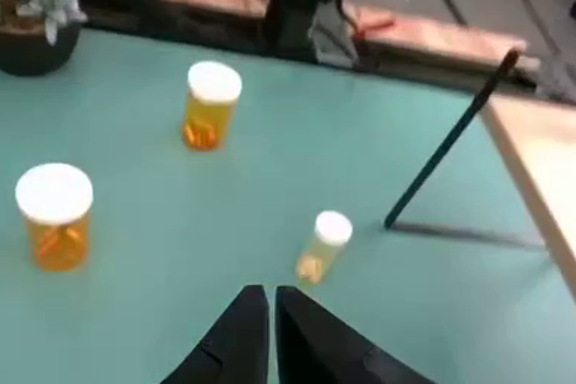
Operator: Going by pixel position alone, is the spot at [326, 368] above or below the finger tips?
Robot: Below
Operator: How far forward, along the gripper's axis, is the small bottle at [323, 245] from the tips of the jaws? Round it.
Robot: Approx. 0.23 m
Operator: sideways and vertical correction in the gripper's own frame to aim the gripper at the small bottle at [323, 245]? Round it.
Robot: 0.05 m right, 0.08 m down
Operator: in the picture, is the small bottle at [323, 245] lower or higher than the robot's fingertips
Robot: Higher
